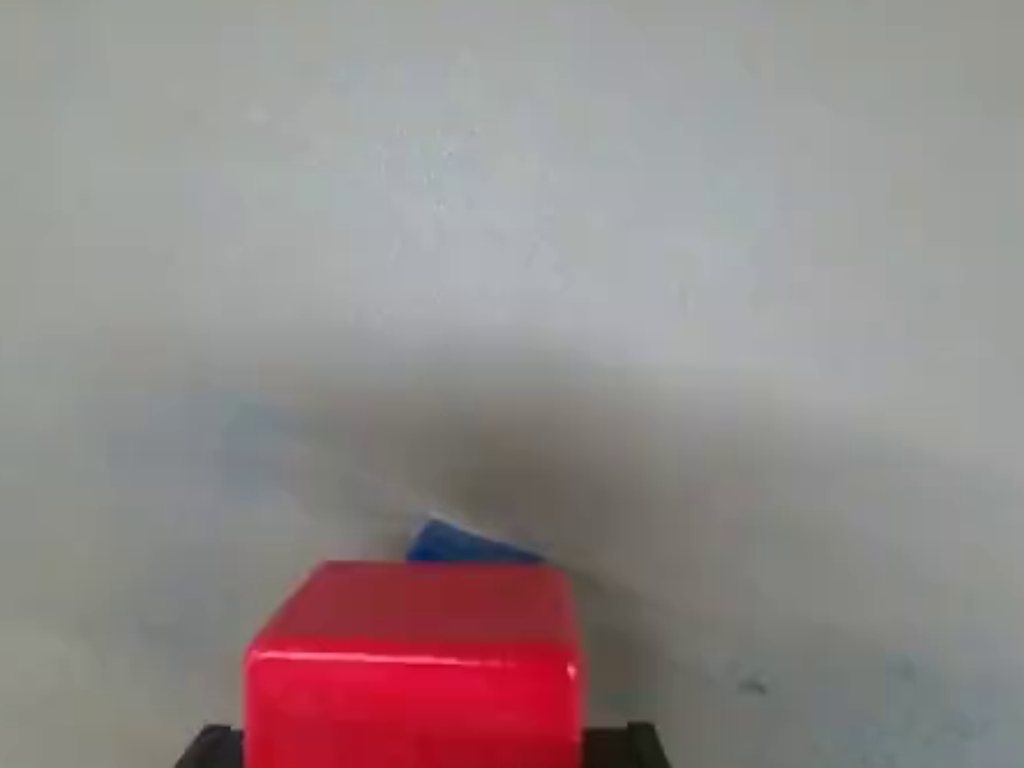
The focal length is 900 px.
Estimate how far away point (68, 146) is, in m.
0.22
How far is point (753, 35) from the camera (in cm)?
20.8
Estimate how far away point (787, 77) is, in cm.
20.9
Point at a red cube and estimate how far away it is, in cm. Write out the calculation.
Location: (411, 759)
Endpoints: (243, 732), (582, 743)
Apparent size = sqrt((582 - 243)^2 + (743 - 732)^2) = 339 px
True size: about 4.4 cm
Distance = focal length * true size / apparent size = 900 * 4.4 / 339 = 11.7 cm
